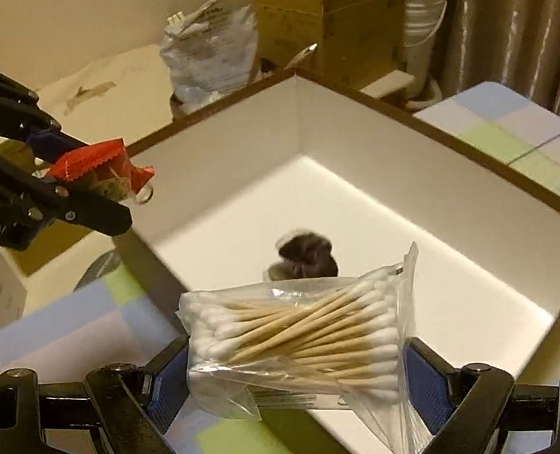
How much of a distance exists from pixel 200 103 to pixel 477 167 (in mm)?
861

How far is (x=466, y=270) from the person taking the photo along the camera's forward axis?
1.316 feet

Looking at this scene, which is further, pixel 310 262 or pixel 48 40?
pixel 48 40

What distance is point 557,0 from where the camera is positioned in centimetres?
108.8

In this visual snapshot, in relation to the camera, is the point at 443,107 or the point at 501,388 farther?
the point at 443,107

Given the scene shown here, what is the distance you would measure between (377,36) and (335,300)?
1289 millimetres

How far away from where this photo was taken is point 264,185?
50.5cm

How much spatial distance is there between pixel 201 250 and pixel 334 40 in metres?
0.88

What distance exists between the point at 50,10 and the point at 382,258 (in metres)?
1.44

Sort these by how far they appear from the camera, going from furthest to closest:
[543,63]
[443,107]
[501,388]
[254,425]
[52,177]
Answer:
[543,63], [443,107], [254,425], [52,177], [501,388]

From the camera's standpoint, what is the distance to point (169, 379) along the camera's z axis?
109 mm

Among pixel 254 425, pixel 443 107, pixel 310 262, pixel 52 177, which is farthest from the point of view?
pixel 443 107

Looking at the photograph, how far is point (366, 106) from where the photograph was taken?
0.41m

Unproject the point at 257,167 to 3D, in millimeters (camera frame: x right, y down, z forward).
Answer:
(-25, -65, 505)

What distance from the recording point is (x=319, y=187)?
497 mm

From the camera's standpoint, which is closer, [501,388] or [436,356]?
[501,388]

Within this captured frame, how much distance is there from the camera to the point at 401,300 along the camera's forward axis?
0.14m

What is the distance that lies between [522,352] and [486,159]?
0.16 metres

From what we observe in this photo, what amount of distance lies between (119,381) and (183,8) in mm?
1735

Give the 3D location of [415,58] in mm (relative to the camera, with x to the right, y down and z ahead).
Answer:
(477, -603, 1516)

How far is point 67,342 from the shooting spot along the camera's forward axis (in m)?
0.37

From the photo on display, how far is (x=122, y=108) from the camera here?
4.112 feet

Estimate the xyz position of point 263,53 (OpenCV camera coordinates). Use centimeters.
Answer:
(-5.0, -49.5, 125.4)
